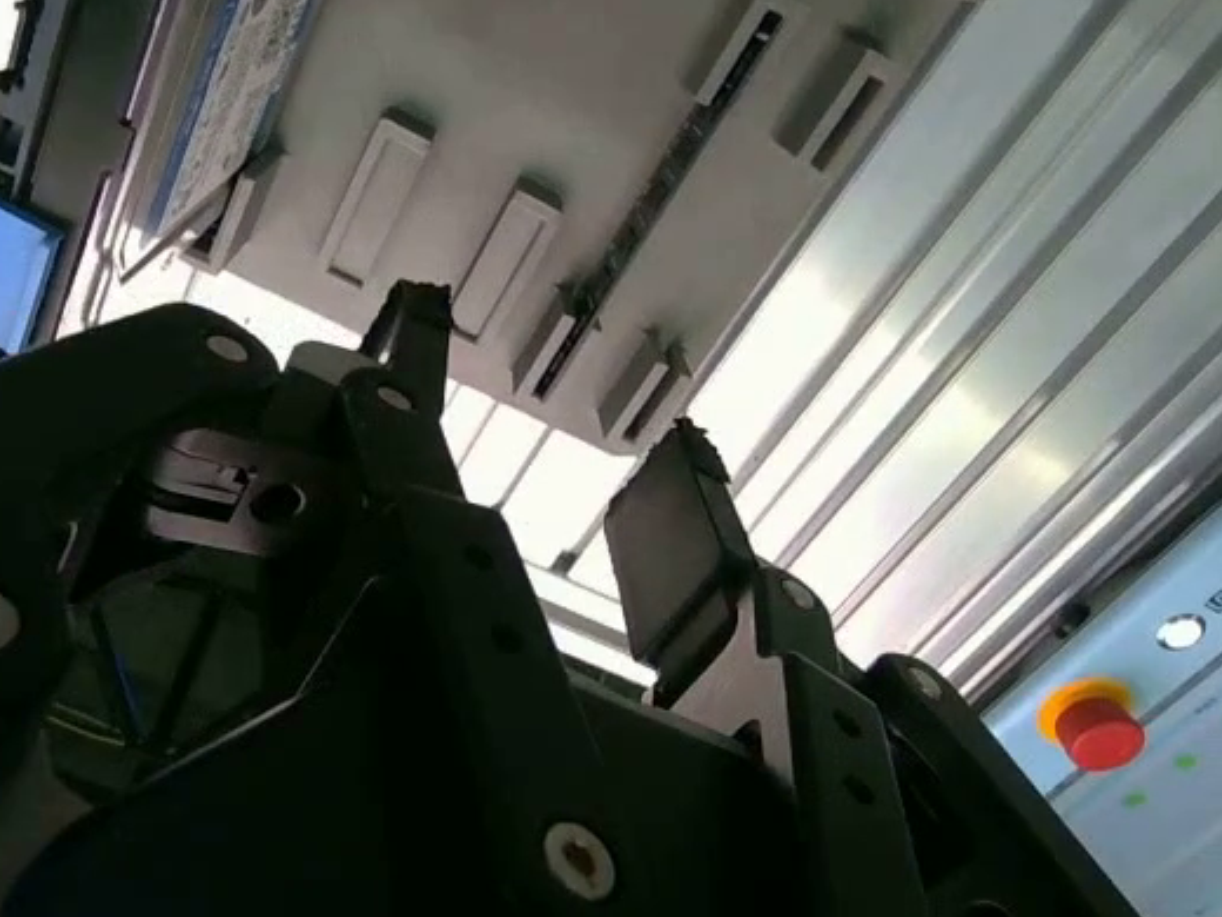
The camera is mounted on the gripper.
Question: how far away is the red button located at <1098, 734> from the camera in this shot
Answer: 36.5 cm

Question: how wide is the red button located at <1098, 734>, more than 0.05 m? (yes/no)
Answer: No

